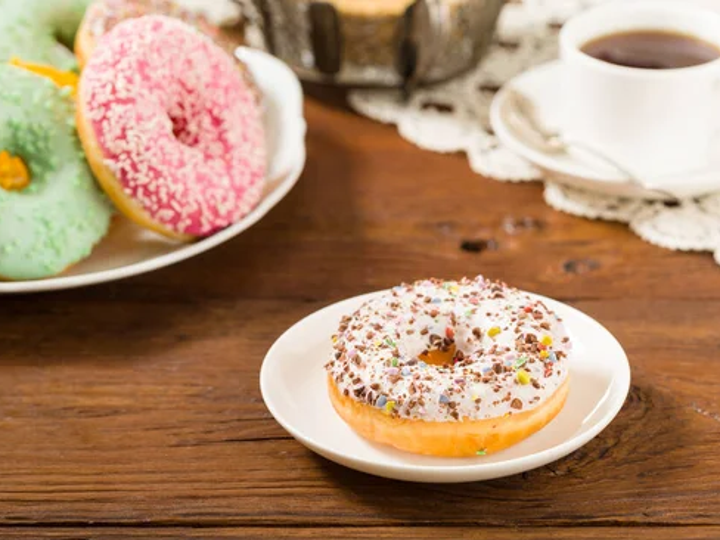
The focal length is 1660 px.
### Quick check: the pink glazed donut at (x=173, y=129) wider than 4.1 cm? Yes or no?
Yes.

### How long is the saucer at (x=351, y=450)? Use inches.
5 in.

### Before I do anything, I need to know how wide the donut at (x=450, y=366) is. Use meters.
0.08 m.

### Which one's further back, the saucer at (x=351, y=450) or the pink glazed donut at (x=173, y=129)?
The pink glazed donut.

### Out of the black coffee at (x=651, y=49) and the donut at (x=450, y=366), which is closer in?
The donut.

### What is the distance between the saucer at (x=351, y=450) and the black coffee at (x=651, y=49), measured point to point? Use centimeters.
28 cm.

